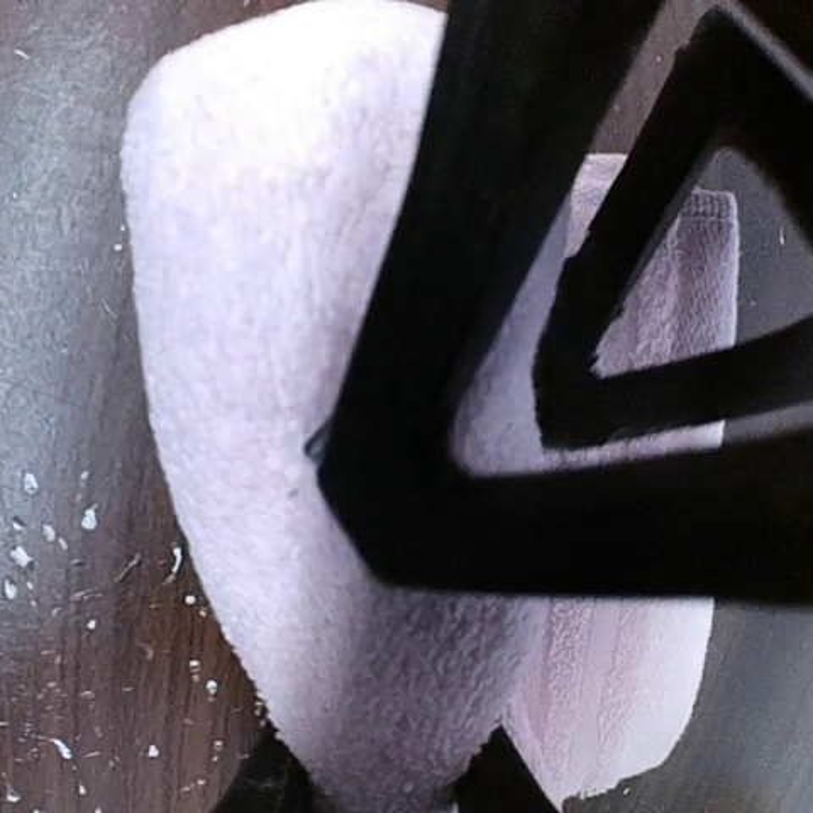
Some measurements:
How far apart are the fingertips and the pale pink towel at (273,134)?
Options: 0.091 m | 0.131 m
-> 0.091 m
